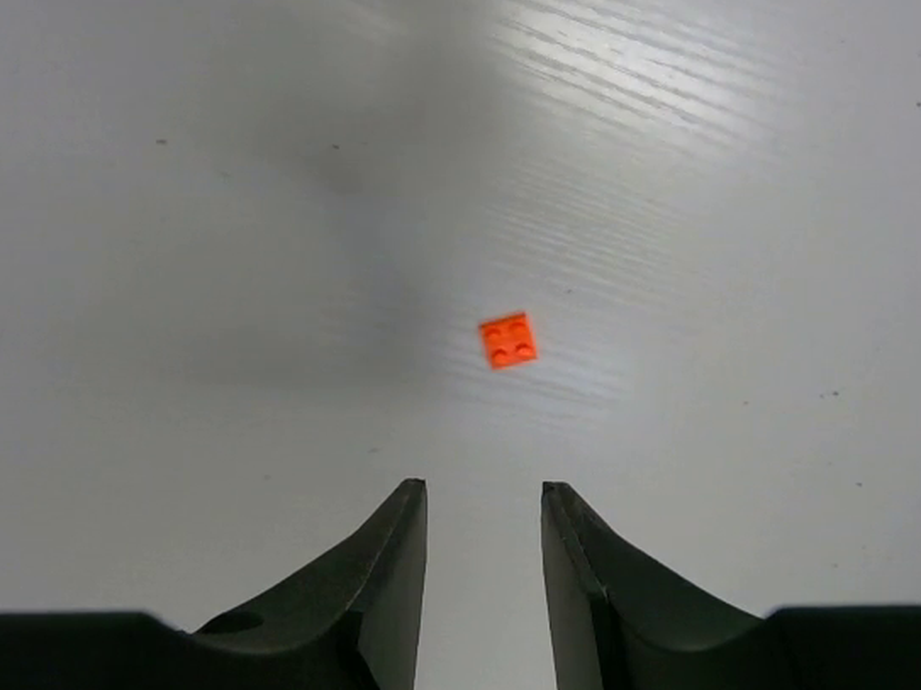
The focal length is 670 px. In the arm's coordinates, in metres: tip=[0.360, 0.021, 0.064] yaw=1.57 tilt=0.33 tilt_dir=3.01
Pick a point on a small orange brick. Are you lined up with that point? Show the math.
Small orange brick: pixel (506, 336)
Where the gripper would land: (471, 335)
Offset right in the picture ≈ 0.012 m
Offset up in the picture ≈ -0.001 m
Picture right, in the arm's axes = (cos(yaw), sin(yaw)) = (cos(1.57), sin(1.57)) = (0.001, 1.000)
Picture up, in the arm's axes = (-sin(yaw), cos(yaw)) = (-1.000, 0.001)
Move = offset right × picture right + offset up × picture up = 0.012 × (0.001, 1.000) + (-0.001) × (-1.000, 0.001) = (0.001, 0.012) m
New position = tip + move = (0.360, 0.021) + (0.001, 0.012) = (0.361, 0.033) m
Distance to move = √(0.001² + 0.012²) = 0.012 m
Lined up (within 0.02 m)? 0.012 < 0.02, so yes
